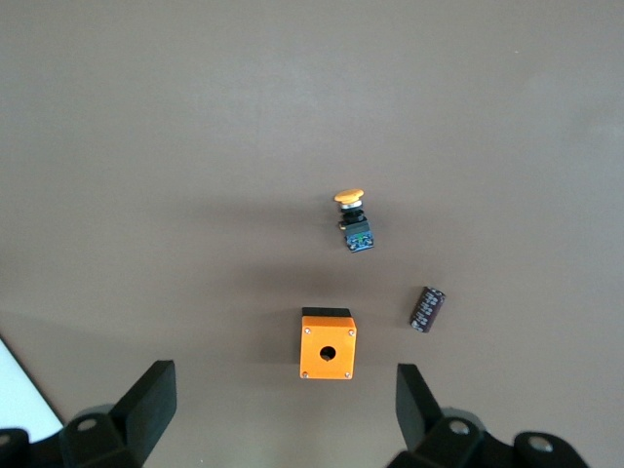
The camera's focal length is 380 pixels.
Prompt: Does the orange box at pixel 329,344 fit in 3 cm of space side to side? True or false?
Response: False.

